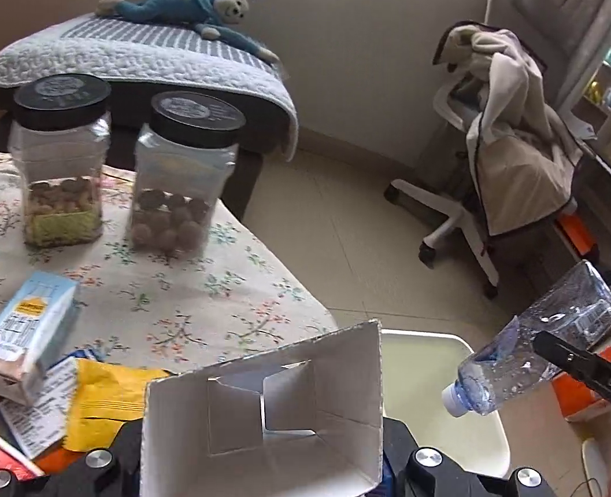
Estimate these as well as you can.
Quick one: how much further out is the point at column 310, row 148 than the point at column 189, row 43? Answer: About 766 mm.
How far off is the point at column 526, row 374 from whoever took this picture? Answer: About 231 mm.
Of the point at column 408, row 166 and the point at column 226, row 176, which has the smaller depth? Answer: The point at column 226, row 176.
Is the point at column 144, row 142 more remote from the camera than the point at column 152, row 236? Answer: No.
Now find how far the point at column 526, row 374 is from the point at column 408, row 166. Answer: About 1412 mm.
Next, the distance between the point at column 144, row 142 and the point at column 189, row 43. Answer: About 445 mm.
How far does the point at column 152, row 236 sit from the point at column 310, row 148? Answer: About 1094 mm.
